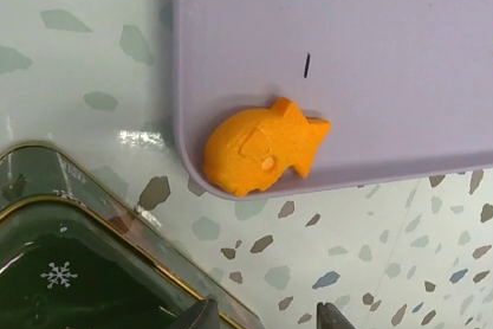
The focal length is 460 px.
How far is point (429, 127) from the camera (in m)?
0.26
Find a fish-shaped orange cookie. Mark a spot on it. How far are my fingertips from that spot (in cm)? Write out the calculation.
Where the fingertips would meet: at (265, 309), depth ≈ 14.8 cm
Fish-shaped orange cookie: at (260, 150), depth ≈ 18.9 cm
Ahead = object depth − fingertip depth = 18.9 − 14.8 = 4.1 cm
Right of the fingertips ≈ -0.4 cm
Down from the fingertips ≈ -5.8 cm
Straight-line distance = √(ahead² + right² + down²) = √(4.1² + (-0.4)² + (-5.8)²) = 7.1 cm
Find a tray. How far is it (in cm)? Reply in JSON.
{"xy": [402, 17], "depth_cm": 21.3}
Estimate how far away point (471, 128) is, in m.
0.28
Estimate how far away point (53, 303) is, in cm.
13.3
